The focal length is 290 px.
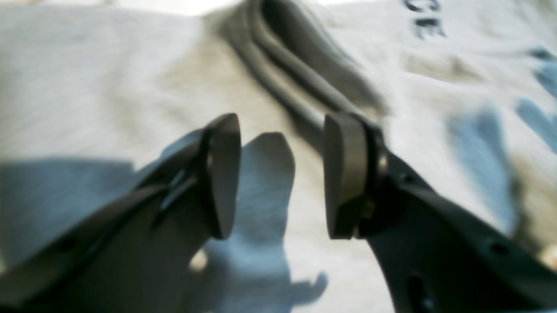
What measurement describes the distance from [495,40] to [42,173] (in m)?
0.33

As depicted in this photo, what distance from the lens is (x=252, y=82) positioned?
0.17m

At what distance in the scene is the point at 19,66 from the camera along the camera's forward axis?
0.473 feet

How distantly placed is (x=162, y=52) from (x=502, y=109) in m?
0.24

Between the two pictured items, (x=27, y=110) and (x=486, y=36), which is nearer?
(x=27, y=110)

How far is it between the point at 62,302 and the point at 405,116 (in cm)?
19.8

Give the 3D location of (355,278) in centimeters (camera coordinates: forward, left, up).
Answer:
(16.3, -4.3, -6.9)

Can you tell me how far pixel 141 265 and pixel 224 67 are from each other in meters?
0.13

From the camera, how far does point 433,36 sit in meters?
0.22

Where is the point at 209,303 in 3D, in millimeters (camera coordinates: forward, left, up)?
(143, 33, -71)

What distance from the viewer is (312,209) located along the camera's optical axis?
166 mm

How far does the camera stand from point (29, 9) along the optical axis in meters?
0.15

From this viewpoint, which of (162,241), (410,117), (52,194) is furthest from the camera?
(410,117)

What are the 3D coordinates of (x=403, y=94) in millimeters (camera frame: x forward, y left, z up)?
(199, -86, 43)

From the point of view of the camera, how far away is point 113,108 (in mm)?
150

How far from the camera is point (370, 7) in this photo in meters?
0.21

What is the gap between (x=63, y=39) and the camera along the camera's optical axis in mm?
153

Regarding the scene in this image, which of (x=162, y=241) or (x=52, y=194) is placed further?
(x=52, y=194)

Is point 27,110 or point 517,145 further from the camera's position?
point 517,145

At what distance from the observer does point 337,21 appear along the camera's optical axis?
0.662ft

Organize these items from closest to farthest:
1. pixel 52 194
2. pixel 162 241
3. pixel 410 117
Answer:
pixel 162 241, pixel 52 194, pixel 410 117

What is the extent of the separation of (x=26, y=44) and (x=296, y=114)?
14.1 cm

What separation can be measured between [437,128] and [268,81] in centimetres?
12.3
